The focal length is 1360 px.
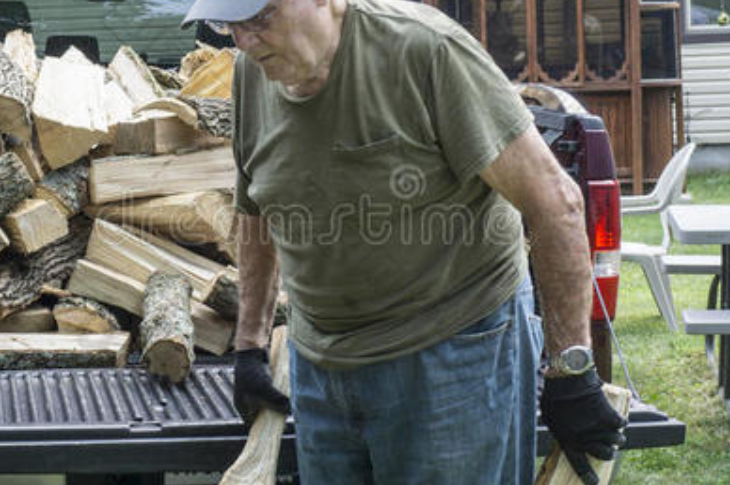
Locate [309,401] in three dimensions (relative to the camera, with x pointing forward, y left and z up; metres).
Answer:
(2.76, 0.11, -0.32)

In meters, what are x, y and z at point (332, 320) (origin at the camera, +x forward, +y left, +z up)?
(2.66, 0.06, -0.15)

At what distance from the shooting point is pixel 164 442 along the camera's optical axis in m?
3.19

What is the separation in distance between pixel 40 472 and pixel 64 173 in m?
1.54

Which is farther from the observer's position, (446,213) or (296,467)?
(296,467)

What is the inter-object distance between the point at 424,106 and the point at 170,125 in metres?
2.20

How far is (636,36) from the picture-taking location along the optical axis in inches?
574

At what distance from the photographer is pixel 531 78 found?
1476 centimetres

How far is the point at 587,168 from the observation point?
3.92 m

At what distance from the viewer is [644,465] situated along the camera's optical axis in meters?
5.49

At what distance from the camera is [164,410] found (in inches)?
134

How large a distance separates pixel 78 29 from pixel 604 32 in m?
10.2

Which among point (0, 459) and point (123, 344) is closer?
point (0, 459)

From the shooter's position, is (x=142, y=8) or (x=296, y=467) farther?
(x=142, y=8)

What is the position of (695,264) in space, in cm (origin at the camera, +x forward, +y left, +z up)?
(699, -168, -11)

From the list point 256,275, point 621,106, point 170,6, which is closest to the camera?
point 256,275

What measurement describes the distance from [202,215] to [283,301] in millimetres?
456

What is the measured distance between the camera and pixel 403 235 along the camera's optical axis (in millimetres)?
2532

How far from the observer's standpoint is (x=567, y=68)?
1523cm

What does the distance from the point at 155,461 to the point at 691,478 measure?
275 cm

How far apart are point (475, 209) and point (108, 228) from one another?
2.02 m

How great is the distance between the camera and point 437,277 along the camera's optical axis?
2.57 meters

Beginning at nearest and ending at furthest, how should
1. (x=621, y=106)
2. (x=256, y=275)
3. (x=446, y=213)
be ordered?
(x=446, y=213)
(x=256, y=275)
(x=621, y=106)
